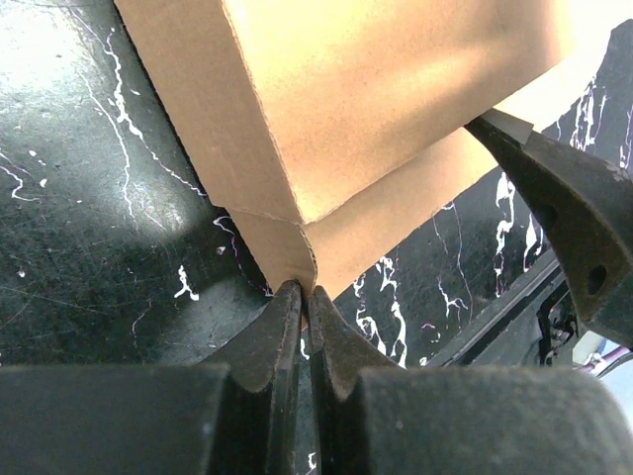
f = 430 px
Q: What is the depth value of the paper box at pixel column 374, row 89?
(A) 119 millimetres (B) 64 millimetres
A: (A)
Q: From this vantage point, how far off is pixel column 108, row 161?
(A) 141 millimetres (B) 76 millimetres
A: (A)
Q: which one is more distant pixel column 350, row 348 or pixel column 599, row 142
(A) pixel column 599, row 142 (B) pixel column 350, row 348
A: (A)
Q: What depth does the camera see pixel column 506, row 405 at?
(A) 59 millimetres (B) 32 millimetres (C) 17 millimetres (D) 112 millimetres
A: (B)
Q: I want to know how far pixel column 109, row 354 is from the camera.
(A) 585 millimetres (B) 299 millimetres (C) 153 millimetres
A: (C)
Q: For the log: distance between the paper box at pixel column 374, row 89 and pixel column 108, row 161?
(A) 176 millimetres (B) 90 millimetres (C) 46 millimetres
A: (B)
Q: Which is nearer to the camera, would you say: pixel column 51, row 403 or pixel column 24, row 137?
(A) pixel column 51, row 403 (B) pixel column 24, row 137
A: (A)
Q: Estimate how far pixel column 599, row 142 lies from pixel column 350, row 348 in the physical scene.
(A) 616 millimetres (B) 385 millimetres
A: (B)
